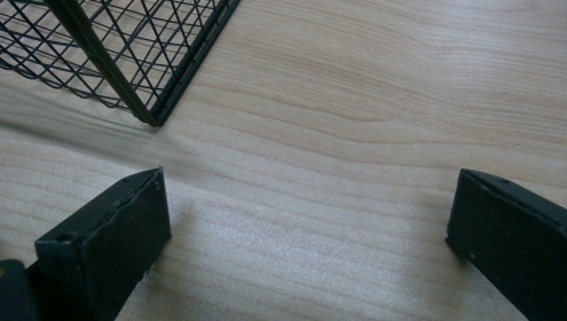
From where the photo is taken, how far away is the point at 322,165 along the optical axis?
108mm

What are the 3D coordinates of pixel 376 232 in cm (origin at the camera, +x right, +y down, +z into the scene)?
(3.1, 2.4, 9.7)

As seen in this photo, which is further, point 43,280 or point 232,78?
point 232,78

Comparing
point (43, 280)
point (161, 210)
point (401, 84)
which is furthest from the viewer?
point (401, 84)

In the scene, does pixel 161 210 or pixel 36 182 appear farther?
pixel 36 182

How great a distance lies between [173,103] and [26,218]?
0.064 m

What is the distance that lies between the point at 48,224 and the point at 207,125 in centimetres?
6.3

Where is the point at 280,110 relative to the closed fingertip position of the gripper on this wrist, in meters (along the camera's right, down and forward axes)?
(-0.010, -0.027, 0.007)

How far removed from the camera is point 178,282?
0.292ft

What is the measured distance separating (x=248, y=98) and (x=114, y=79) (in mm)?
50

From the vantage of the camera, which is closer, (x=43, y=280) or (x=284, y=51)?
(x=43, y=280)

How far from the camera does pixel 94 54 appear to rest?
7.8cm

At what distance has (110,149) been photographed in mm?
111

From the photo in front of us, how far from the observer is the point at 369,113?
0.119 metres

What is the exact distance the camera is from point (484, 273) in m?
0.074

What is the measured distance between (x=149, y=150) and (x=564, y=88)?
0.176 metres

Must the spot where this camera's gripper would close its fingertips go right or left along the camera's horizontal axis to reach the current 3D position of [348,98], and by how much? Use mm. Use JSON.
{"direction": "right", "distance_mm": 19}

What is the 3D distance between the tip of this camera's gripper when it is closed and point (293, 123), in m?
0.022

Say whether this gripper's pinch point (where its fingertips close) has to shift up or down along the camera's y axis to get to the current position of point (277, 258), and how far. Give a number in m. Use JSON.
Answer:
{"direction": "down", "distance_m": 0.025}

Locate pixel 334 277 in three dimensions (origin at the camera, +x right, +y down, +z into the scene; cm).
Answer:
(1.6, 3.7, 9.0)

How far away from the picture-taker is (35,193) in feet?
0.336

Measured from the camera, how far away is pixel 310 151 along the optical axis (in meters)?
0.111

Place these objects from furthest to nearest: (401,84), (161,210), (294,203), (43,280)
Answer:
(401,84) → (294,203) → (161,210) → (43,280)

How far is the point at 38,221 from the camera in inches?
3.85

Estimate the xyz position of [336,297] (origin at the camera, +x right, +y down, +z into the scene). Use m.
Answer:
(0.016, 0.042, 0.088)

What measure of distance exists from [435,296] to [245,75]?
0.108m

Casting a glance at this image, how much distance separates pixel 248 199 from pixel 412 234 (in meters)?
0.057
